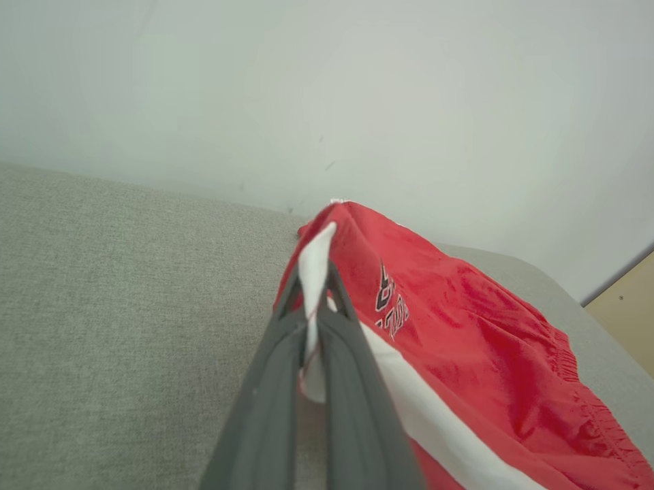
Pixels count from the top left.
**Distance of the spot at pixel column 244, row 322 relative to the spot at pixel column 600, row 361 (centimeters)? A rough figure will do. Digits only.**
42

**Which is closer to where the photo was taken from, the spot at pixel column 9, row 435 or the spot at pixel column 528, row 171?**
spot at pixel column 9, row 435

**From the viewpoint of this shot, is the spot at pixel column 638, row 388 under 19 cm away? Write 1 for yes and 0 for no.**
0

